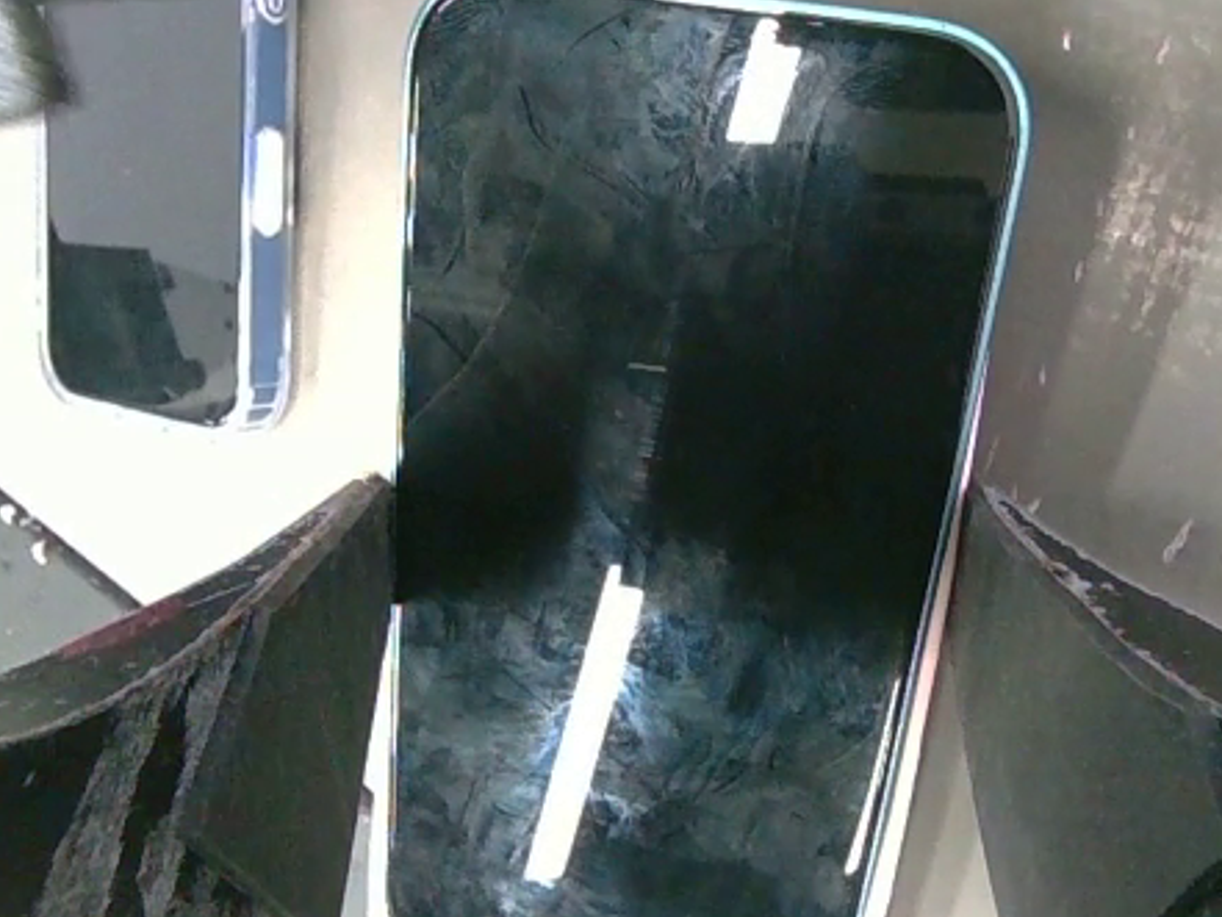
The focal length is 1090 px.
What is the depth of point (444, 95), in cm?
12.4
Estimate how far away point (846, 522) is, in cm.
12.9
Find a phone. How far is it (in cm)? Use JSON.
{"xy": [702, 253], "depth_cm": 12.4}
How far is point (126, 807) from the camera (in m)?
0.071
